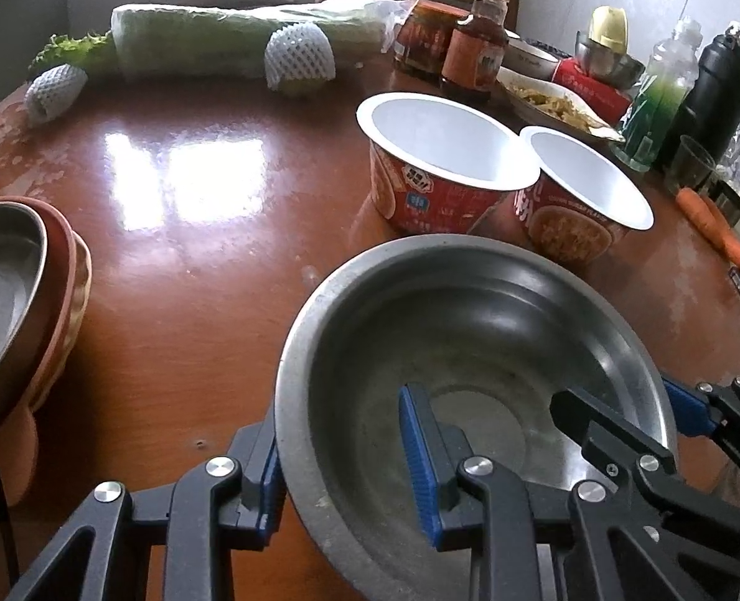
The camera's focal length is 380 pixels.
| foreground pick, the point at (61, 168) vs the point at (437, 66) | point at (61, 168) |
| depth at the point at (218, 389) (cm) | 14.2 |
| range to the point at (592, 125) (cm) | 40.0 |
| the point at (388, 591) to the point at (232, 361) straight line (cm) | 11.0 |
